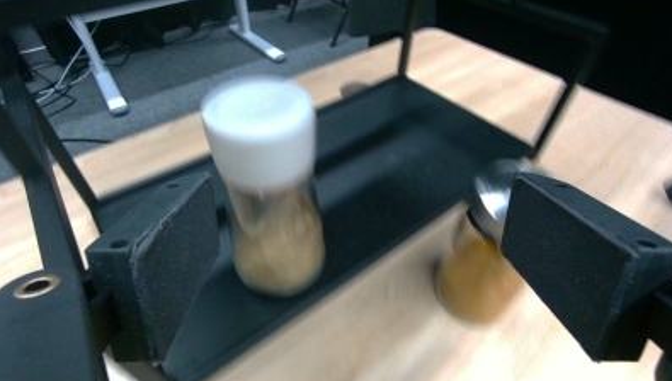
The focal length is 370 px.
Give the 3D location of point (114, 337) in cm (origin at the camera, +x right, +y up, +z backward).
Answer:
(-4.2, -2.8, -7.0)

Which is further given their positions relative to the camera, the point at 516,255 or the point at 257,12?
the point at 257,12

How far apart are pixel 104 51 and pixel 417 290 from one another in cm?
296.8

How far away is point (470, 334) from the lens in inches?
9.87

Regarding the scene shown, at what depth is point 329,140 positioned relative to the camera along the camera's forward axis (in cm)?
39.3

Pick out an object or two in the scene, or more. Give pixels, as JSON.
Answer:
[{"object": "silver-lidded jar", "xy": [482, 259]}]

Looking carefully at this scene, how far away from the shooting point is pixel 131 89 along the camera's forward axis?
2254 millimetres

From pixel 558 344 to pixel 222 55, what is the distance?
2.74 metres

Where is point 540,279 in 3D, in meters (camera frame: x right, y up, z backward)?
(0.050, -0.022, -0.091)

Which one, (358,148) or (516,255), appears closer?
(516,255)

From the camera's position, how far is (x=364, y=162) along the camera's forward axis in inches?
14.44

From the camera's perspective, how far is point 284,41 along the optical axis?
273.4cm

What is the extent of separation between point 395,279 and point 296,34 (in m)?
2.85

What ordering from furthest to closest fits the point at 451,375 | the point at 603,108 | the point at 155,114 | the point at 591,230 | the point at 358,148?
the point at 155,114, the point at 603,108, the point at 358,148, the point at 451,375, the point at 591,230

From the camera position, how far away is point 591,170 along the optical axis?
37.8 cm

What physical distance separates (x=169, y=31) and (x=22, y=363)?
3.17m

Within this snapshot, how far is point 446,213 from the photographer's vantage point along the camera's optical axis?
1.064 ft

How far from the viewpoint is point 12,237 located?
1.172ft
